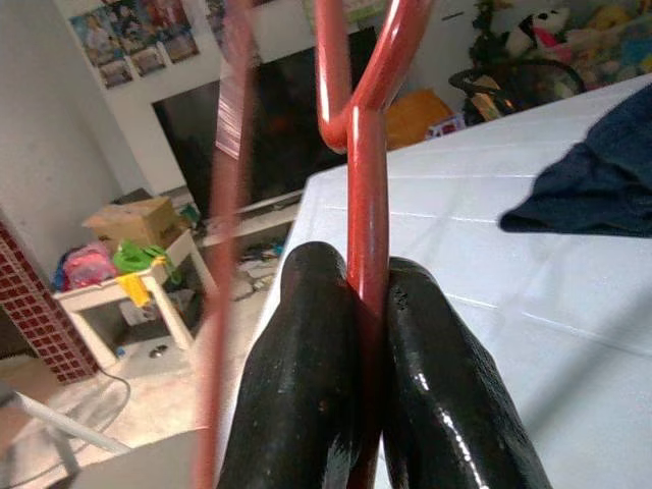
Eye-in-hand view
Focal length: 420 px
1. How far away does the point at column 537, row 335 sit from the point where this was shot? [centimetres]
about 20.7 centimetres
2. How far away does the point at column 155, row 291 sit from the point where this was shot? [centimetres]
about 167.0 centimetres
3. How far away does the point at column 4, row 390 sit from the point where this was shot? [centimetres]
about 70.5 centimetres
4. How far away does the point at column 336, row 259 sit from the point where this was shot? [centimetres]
about 8.4 centimetres
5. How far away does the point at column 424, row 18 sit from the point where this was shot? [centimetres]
about 7.5 centimetres
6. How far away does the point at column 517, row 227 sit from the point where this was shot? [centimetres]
about 31.4 centimetres
